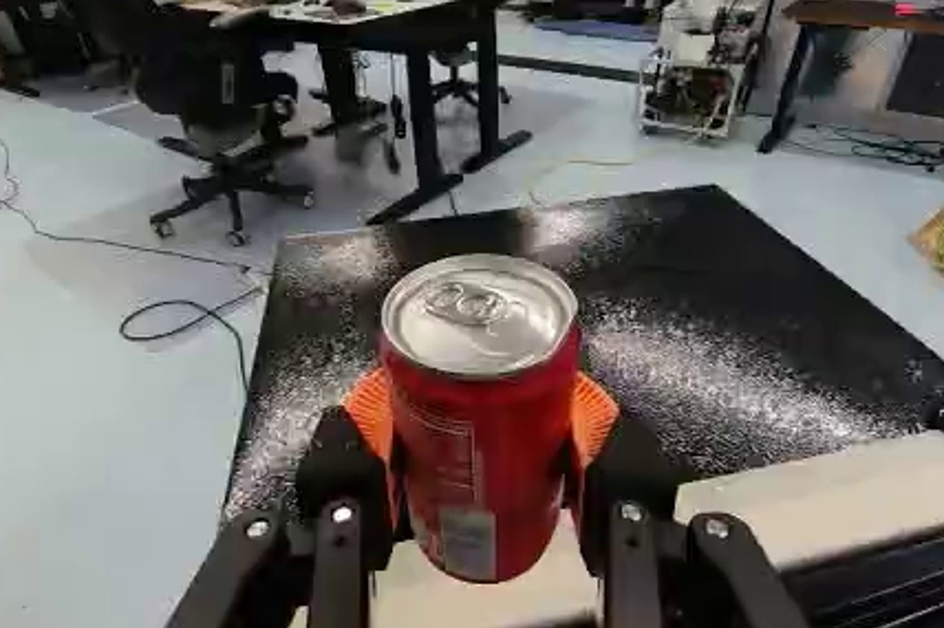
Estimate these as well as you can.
The breadth of the red can is about five centimetres.
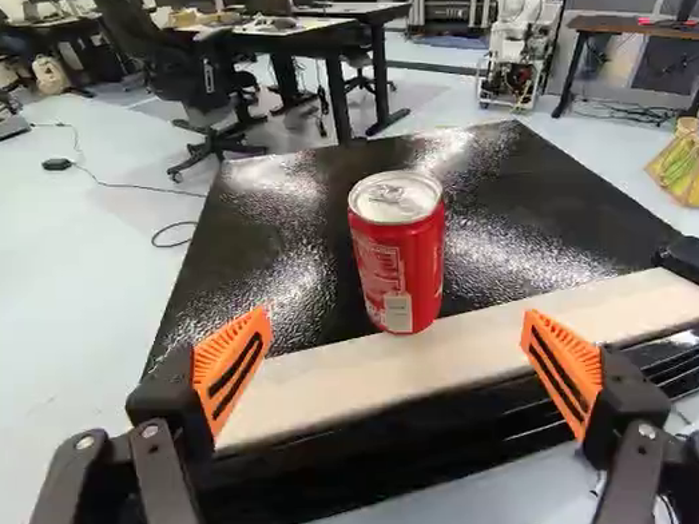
The breadth of the red soda can is about five centimetres.
